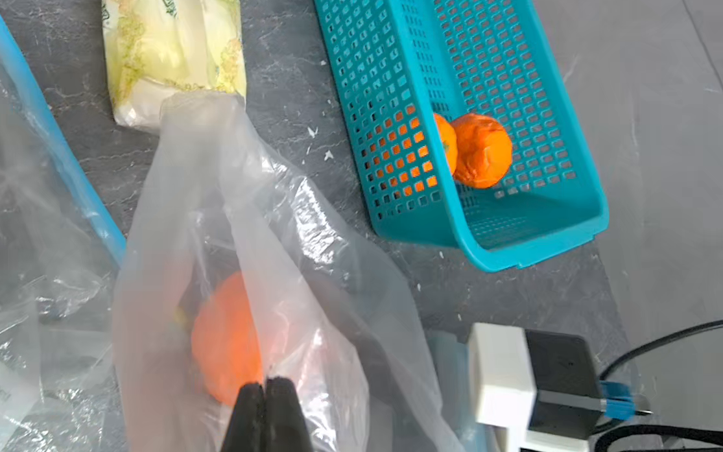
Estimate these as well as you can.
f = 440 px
Give me the depth of the point at [329, 30]. Report lengths in inches. Answer: 15.6 inches.
Which is nearer to us in this shot, the point at [706, 87] or the point at [567, 375]? Answer: The point at [567, 375].
How far off is the point at [397, 127] from whoever took this picture, in inches? Answer: 13.6 inches.
depth from camera for the point at [122, 438]
Report lengths in inches. Answer: 9.0 inches.
